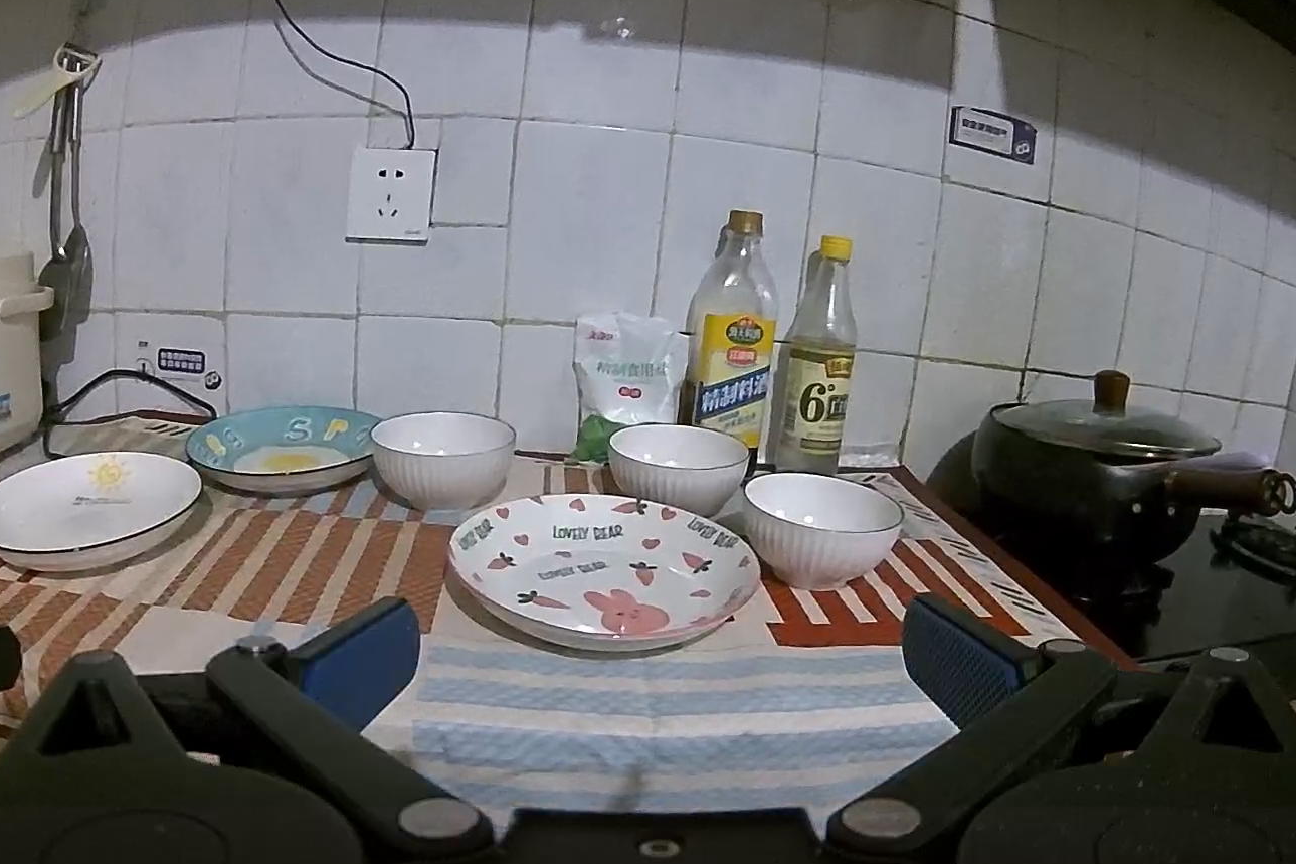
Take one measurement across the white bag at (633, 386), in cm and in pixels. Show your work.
Physical span ≈ 10.2 cm
Edge pixels: (577, 386), (679, 386)
Span in pixels = 679 - 577 = 102 px
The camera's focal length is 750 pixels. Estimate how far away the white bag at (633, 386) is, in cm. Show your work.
Depth = focal length · physical span / span in pixels = 750 · 10.2 / 102 = 75.0 cm
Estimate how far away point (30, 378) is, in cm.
57.8
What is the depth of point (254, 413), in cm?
68.4
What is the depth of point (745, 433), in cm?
74.2
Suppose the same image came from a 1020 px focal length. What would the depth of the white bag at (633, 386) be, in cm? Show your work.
Depth = focal length · physical span / span in pixels = 1020 · 10.2 / 102 = 102.0 cm
